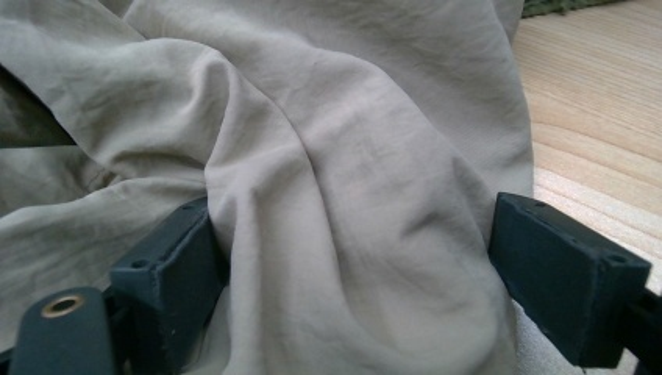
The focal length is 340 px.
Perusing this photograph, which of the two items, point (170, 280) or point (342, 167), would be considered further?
point (342, 167)

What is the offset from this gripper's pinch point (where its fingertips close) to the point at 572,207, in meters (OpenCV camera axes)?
(0.072, -0.002, 0.000)

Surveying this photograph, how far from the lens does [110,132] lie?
10.0 cm

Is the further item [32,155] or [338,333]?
[32,155]

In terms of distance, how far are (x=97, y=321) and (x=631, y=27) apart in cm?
22.4

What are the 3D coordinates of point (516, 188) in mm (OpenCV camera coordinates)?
(55, 0, 99)

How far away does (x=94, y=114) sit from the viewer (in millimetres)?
98

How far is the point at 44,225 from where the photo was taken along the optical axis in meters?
0.085

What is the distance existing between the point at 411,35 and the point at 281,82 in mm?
44

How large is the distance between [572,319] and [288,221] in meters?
0.063

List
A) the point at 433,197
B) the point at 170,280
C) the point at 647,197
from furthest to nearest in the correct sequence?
the point at 647,197 → the point at 433,197 → the point at 170,280

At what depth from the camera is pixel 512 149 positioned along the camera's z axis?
0.103 m

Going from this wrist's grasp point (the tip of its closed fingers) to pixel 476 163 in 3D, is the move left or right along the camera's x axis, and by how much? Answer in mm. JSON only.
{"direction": "right", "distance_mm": 36}

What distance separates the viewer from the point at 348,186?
0.092 m

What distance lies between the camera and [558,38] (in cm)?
15.7

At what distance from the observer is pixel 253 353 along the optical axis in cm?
6.7

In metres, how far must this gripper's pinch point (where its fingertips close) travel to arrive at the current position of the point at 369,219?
0.025

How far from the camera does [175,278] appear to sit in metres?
0.063

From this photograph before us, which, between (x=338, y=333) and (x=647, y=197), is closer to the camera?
(x=338, y=333)

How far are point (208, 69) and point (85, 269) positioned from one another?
0.063m

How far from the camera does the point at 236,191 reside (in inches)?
3.30

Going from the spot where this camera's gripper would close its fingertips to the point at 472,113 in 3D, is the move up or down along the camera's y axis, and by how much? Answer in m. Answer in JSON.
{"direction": "up", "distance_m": 0.032}

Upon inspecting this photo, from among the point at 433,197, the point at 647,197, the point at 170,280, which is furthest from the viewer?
the point at 647,197

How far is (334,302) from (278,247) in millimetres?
19

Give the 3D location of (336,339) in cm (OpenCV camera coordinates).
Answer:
(0.1, 3.2, 7.2)

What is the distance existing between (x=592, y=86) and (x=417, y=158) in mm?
106

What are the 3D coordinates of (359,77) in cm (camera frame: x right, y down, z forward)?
(0.9, -3.3, 10.1)
